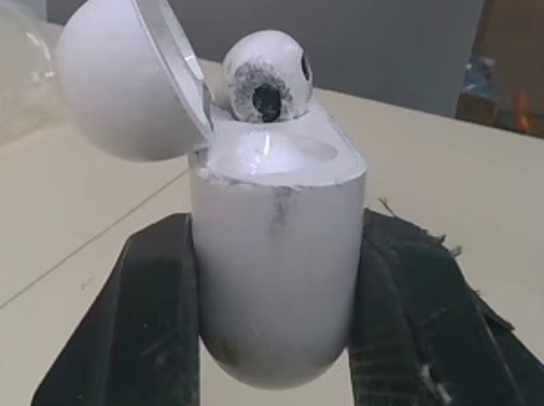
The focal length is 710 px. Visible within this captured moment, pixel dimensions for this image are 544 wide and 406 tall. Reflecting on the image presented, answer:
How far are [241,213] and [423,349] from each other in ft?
0.074

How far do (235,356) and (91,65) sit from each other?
0.036 meters

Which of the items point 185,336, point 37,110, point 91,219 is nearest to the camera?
point 185,336

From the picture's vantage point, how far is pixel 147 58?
71mm

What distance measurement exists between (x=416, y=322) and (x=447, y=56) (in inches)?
33.67

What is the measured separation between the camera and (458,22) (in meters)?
0.861

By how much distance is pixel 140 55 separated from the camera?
71mm

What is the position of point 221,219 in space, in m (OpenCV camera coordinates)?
(-0.006, 0.002, 0.076)

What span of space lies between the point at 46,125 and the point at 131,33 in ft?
1.574

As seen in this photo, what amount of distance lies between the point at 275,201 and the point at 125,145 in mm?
18

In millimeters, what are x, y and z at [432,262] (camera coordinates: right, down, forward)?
(17, 6, 78)

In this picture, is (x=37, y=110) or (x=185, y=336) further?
(x=37, y=110)

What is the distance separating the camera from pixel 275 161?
0.076 metres

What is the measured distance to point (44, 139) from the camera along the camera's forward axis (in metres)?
0.501

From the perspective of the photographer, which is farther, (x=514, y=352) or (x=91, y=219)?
(x=91, y=219)

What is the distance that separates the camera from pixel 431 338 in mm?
68

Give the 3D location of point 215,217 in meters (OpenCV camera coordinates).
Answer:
(-0.006, 0.001, 0.077)

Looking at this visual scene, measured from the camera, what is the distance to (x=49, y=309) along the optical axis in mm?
341

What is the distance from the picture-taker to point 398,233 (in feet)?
0.275

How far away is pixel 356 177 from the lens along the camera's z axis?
7.7cm

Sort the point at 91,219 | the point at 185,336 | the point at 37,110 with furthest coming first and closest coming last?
1. the point at 37,110
2. the point at 91,219
3. the point at 185,336

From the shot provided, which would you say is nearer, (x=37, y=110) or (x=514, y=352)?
(x=514, y=352)
